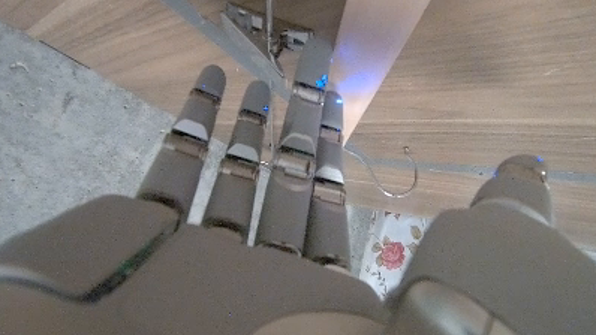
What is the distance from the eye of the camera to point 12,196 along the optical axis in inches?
12.80

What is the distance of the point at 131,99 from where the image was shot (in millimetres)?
393

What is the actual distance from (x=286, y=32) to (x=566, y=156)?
0.199 m

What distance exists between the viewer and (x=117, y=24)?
24.6cm

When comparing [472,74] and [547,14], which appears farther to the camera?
[472,74]

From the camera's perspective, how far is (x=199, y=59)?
0.255 meters

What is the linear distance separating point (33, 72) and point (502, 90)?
1.293ft

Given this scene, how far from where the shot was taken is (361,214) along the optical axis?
68.1 centimetres

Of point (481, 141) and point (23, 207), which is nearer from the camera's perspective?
point (481, 141)

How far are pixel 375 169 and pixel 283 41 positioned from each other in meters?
0.226

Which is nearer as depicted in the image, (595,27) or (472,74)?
(595,27)

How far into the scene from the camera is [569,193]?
0.274 metres

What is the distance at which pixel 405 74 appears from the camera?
7.46 inches

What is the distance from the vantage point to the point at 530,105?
0.585 feet

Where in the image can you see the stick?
[388,11]

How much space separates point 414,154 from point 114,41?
26.6 cm

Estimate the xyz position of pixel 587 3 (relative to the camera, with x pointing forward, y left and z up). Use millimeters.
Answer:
(115, -103, 54)

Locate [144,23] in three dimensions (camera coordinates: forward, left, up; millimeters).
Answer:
(231, 104, 91)
